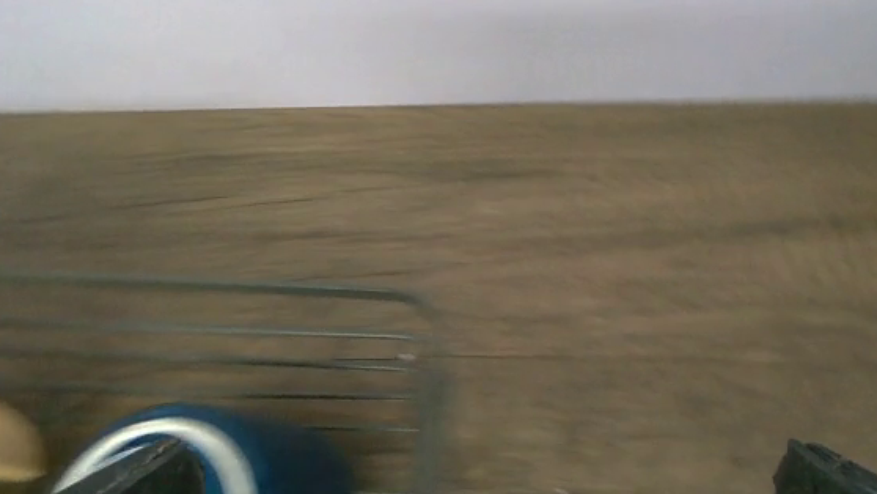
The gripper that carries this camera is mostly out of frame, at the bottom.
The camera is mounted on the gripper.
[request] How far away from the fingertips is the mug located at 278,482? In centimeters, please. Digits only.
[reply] 14.9
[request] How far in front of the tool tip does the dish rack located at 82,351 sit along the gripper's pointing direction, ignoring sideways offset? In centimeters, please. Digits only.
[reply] 21.1
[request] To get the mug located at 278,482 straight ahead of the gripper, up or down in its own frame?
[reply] down
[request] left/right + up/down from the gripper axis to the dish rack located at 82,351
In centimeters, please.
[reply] 22.6 left and 12.0 down
